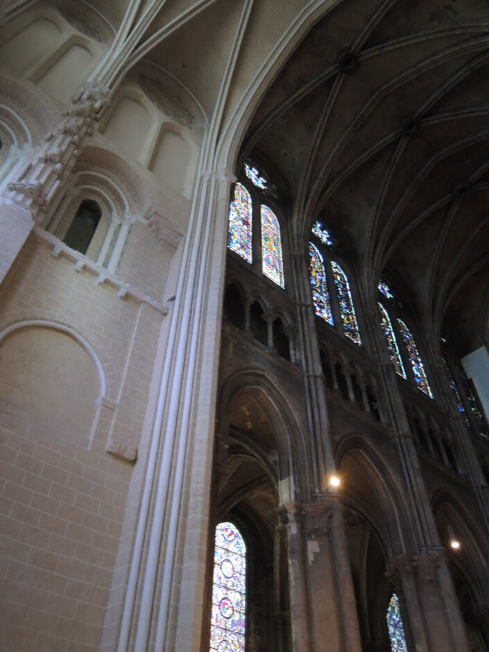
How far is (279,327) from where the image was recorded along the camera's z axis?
11.5 meters

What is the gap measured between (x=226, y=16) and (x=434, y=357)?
10.8m

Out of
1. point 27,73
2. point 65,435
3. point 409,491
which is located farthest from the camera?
point 409,491

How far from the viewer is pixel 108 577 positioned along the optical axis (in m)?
5.64

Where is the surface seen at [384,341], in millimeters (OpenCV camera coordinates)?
(3549, 387, 14070)

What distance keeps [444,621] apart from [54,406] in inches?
287

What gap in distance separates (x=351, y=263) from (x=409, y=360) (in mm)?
3282

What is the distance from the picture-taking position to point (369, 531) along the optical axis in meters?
13.9

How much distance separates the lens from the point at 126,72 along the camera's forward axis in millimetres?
11118

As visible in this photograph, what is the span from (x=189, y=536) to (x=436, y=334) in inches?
525

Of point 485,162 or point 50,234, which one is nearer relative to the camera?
point 50,234

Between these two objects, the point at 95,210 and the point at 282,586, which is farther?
the point at 282,586

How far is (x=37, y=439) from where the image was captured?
230 inches

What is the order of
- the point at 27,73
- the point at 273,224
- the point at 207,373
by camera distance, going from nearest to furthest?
1. the point at 207,373
2. the point at 27,73
3. the point at 273,224

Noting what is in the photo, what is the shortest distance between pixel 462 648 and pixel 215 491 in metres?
5.02

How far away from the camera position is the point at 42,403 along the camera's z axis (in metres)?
6.22

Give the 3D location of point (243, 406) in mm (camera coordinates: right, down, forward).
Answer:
(-26, 1452, 9990)

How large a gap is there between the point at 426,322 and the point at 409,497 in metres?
8.00

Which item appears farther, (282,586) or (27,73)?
(282,586)

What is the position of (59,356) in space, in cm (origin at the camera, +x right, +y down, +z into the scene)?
(-226, 37, 674)

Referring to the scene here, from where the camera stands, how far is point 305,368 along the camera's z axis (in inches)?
423

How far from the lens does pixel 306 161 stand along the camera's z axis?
15270 millimetres

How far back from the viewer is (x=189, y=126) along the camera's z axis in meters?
12.3
